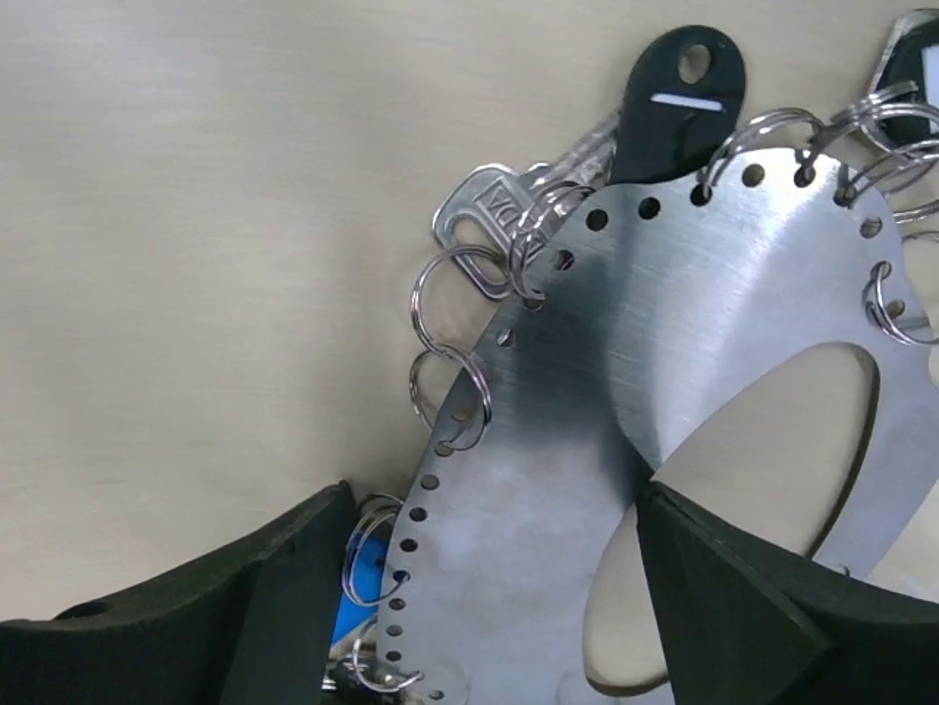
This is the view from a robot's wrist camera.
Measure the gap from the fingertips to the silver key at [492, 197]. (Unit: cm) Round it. 6 centimeters
